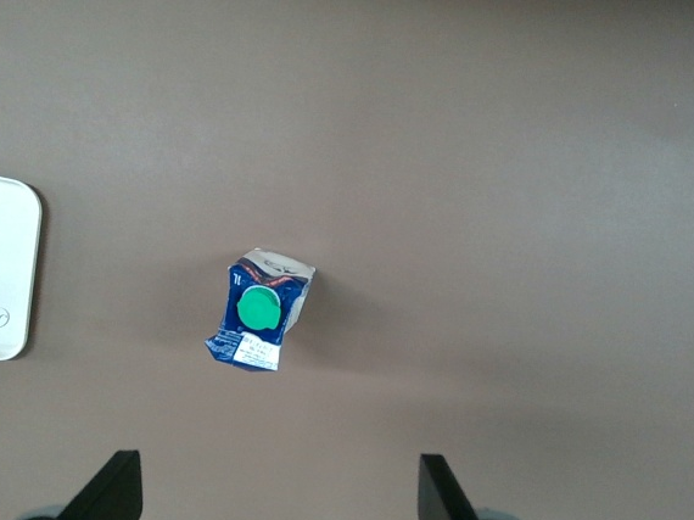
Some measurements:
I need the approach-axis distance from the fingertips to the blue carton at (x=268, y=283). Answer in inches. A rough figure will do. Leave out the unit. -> 9
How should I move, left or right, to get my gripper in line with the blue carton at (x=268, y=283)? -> left
